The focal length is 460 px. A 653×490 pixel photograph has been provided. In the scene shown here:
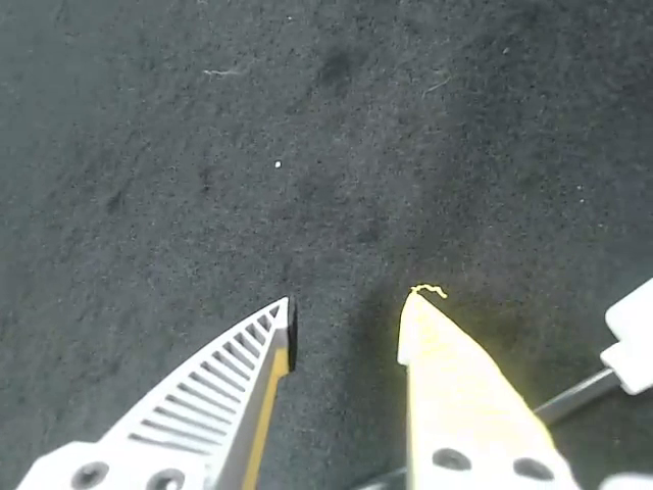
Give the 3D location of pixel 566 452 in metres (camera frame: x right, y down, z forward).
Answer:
(0.069, 0.058, 0.127)

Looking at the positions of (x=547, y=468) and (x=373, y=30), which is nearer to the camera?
(x=547, y=468)

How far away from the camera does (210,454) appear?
77mm

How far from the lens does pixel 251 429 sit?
91 millimetres

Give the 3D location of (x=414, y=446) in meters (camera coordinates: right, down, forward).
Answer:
(0.017, 0.035, 0.078)

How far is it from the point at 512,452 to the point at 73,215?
0.566ft

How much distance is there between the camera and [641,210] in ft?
0.442

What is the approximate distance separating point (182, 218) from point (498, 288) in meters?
0.111

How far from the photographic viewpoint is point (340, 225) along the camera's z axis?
15.6cm

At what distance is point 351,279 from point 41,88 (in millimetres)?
160

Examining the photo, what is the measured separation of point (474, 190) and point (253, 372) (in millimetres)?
91

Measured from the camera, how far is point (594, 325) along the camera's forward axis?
0.132m

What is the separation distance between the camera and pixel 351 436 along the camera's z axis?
142 millimetres

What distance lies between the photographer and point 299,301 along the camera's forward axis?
6.06 inches

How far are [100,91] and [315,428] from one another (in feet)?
0.514

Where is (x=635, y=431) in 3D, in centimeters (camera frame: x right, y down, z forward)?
(8.6, 5.2, 12.4)

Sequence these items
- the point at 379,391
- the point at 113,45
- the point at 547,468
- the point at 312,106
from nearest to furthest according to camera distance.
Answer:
the point at 547,468 → the point at 379,391 → the point at 312,106 → the point at 113,45

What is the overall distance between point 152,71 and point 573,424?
191 mm

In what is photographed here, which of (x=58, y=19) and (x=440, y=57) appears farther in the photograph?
(x=58, y=19)

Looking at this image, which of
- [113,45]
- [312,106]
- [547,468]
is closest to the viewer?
[547,468]

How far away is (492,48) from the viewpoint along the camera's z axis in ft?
0.509

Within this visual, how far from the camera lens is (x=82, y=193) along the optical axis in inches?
7.27

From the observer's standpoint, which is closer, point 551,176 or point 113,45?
point 551,176
